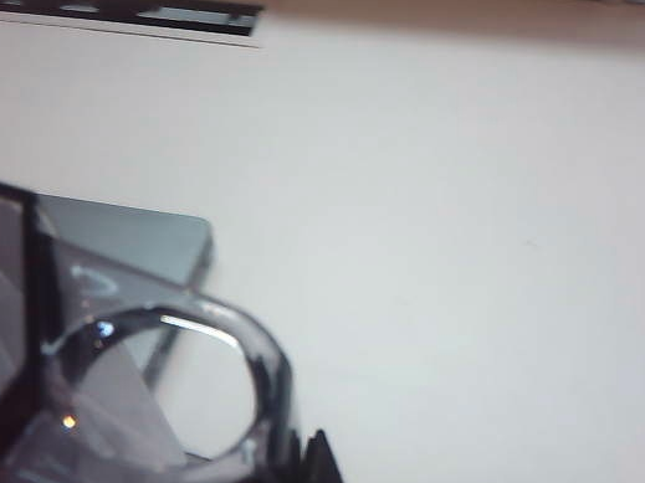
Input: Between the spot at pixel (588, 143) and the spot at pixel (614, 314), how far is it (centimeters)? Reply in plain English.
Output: The Euclidean distance from the spot at pixel (614, 314) to the spot at pixel (588, 143) measures 14.4 cm.
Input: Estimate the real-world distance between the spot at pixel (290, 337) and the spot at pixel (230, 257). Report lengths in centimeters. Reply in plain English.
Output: Taking depth into account, the spot at pixel (290, 337) and the spot at pixel (230, 257) are 5.9 cm apart.
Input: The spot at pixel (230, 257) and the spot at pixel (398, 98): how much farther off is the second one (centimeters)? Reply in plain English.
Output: Measured from the camera, the spot at pixel (398, 98) sits behind the spot at pixel (230, 257) by 10.9 cm.
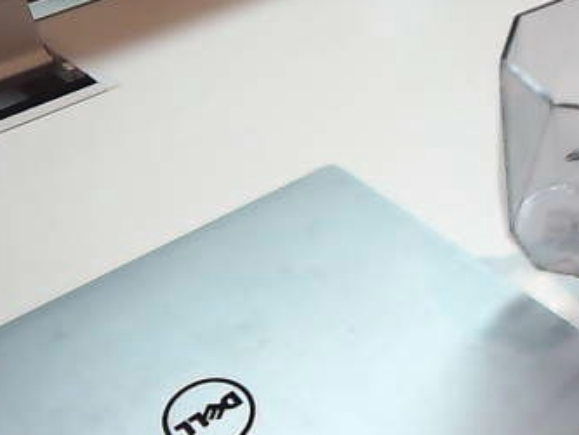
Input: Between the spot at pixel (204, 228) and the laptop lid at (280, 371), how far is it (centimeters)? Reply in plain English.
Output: The Euclidean distance from the laptop lid at (280, 371) to the spot at pixel (204, 228) measures 11.5 cm.
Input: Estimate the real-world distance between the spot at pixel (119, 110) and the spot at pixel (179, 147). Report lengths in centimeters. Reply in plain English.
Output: Taking depth into account, the spot at pixel (119, 110) and the spot at pixel (179, 147) are 7.4 cm apart.
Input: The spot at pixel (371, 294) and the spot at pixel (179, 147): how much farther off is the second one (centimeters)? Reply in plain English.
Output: Measured from the camera, the spot at pixel (179, 147) sits behind the spot at pixel (371, 294) by 15.5 cm.
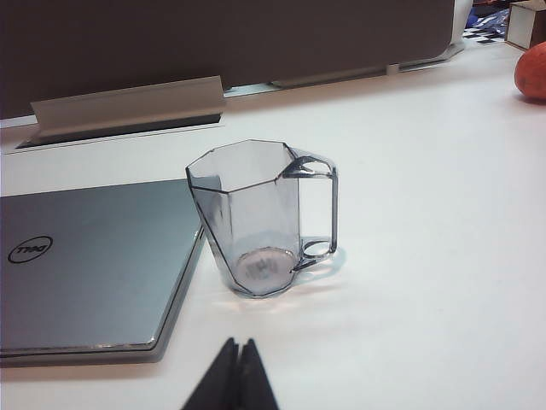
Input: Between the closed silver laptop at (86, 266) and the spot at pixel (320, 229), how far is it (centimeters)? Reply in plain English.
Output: The Euclidean distance from the spot at pixel (320, 229) to the closed silver laptop at (86, 266) measures 20.9 cm.
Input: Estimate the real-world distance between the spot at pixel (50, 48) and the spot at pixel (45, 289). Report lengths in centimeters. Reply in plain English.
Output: Taking depth into account, the spot at pixel (50, 48) and the spot at pixel (45, 289) are 56.6 cm apart.
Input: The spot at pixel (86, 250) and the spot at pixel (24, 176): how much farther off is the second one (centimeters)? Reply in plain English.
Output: Measured from the camera, the spot at pixel (24, 176) sits behind the spot at pixel (86, 250) by 22.2 cm.
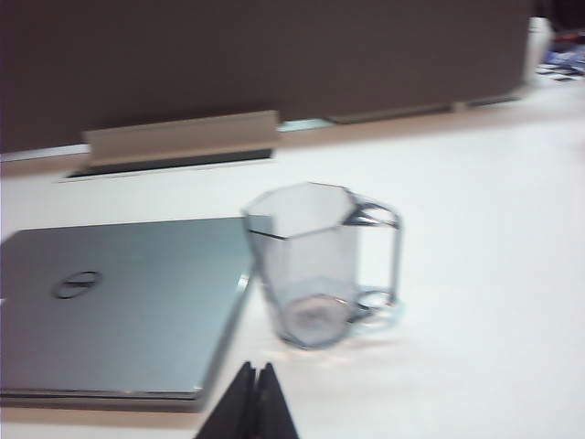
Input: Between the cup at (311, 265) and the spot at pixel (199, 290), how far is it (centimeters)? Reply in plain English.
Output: The Euclidean distance from the spot at pixel (199, 290) to the cup at (311, 265) measures 13.1 cm.
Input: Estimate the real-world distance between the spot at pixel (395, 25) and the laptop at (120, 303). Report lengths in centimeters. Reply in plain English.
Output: Taking depth into account, the spot at pixel (395, 25) and the laptop at (120, 303) are 57.4 cm apart.
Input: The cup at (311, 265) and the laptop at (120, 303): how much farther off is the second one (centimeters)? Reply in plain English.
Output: Measured from the camera, the laptop at (120, 303) sits behind the cup at (311, 265) by 9.0 cm.
